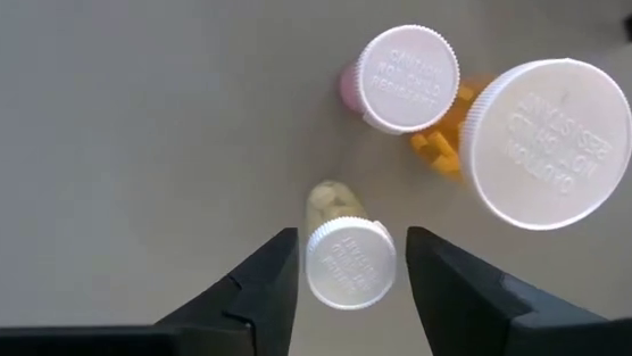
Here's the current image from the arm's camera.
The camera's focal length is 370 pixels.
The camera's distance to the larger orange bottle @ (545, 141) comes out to 4 inches.
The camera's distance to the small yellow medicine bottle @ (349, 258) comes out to 4 inches.
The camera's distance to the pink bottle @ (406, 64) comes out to 4 inches.
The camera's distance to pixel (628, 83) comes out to 6 inches.
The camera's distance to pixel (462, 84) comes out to 6 inches.
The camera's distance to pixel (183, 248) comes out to 6 inches.
